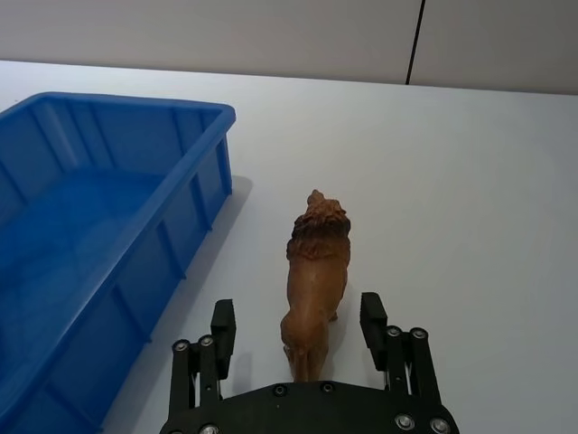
Q1. please estimate depth for the white table located at (x=470, y=163)
A1. 13.3 inches

Q2. I'm wondering how far the white table located at (x=470, y=163) is from point (x=281, y=212).
A2. 7.6 inches

Q3. Distance from camera to the blue box located at (x=82, y=235) minus distance to point (x=485, y=319): what is it?
A3. 2.2 inches

Q4. Quick one: how much further out is point (x=431, y=31) than the reddish-brown shaggy doll located at (x=316, y=262)?
A4. 10.6 inches

Q5. Does the gap between the lens and point (x=495, y=231) exceed 8.3 inches?
A5. yes

Q6. please estimate depth for point (x=265, y=58)
A6. 20.1 inches

Q7. Of the two, point (x=531, y=354) and point (x=281, y=212), which is closest to the camera?
A7. point (x=531, y=354)

